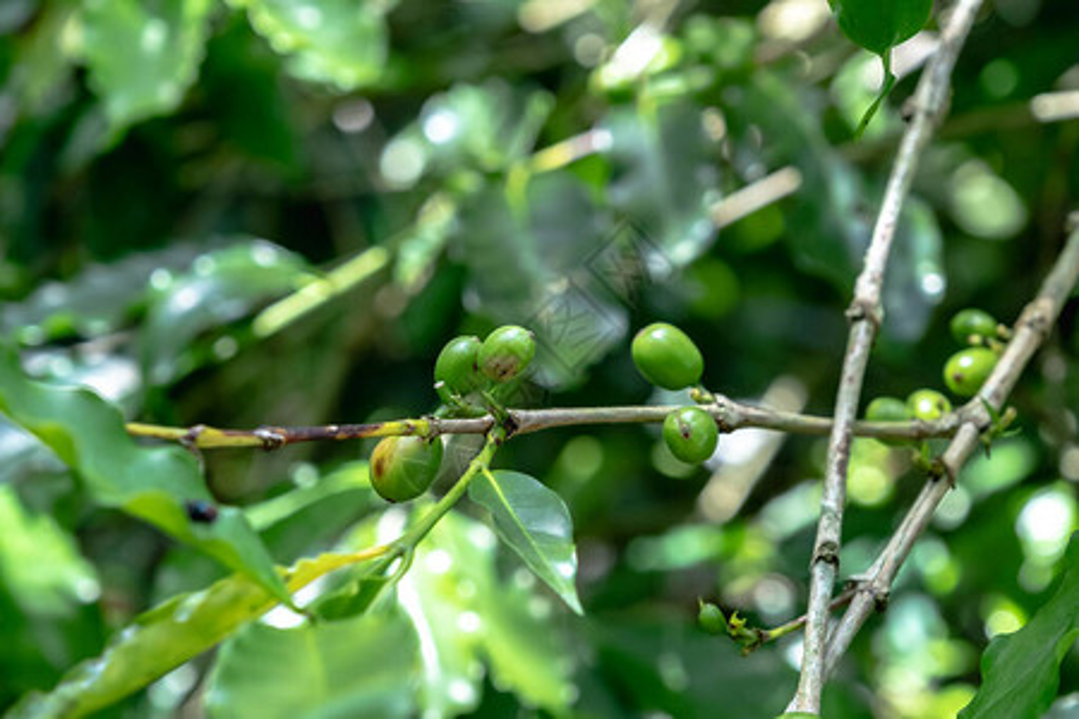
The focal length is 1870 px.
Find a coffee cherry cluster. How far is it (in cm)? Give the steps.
Position in the image: (454, 387)
Edge pixels: (380, 494), (514, 327)
Size in pixels = √((514 − 380)² + (494 − 327)²) = 214 px
Real size ≈ 4.0 cm
Distance from the camera = focal length × real size ÷ size in pixels = 1870 × 4.0 ÷ 214 = 35.0 cm
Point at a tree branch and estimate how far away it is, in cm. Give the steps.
Position in the image: (523, 425)
Edge pixels: (128, 432), (955, 418)
Size in pixels = √((955 − 128)² + (432 − 418)²) = 827 px
Real size ≈ 16.2 cm
Distance from the camera = focal length × real size ÷ size in pixels = 1870 × 16.2 ÷ 827 = 36.6 cm
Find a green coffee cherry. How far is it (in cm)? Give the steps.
Position in the image: (667, 355)
Edge pixels: (639, 334), (698, 379)
Size in pixels = √((698 − 639)² + (379 − 334)²) = 74 px
Real size ≈ 1.5 cm
Distance from the camera = focal length × real size ÷ size in pixels = 1870 × 1.5 ÷ 74 = 37.9 cm
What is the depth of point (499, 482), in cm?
34.6
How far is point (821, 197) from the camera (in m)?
0.515
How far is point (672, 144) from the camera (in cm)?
53.7
